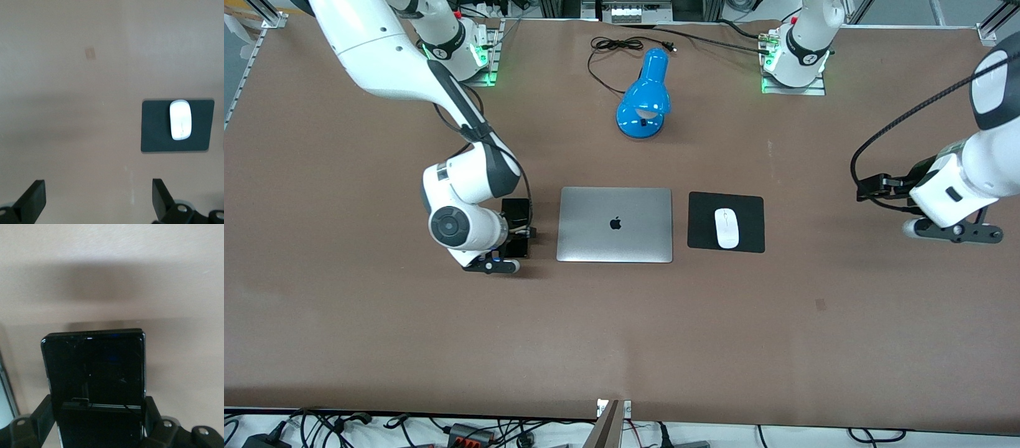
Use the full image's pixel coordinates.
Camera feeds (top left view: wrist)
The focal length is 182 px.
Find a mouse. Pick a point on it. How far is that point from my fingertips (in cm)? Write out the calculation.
Where the fingertips would meet: pixel (99, 182), depth ≈ 16.4 cm
Mouse: pixel (180, 119), depth ≈ 50.1 cm
Forward = object depth − fingertip depth = 50.1 − 16.4 = 33.7 cm
Right of the fingertips ≈ 20.4 cm
Down from the fingertips ≈ -4.6 cm
Straight-line distance = √(forward² + right² + down²) = √(33.7² + 20.4² + (-4.6)²) = 39.7 cm
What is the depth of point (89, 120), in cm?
51.4
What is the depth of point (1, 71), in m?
0.476
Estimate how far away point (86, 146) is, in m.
0.533
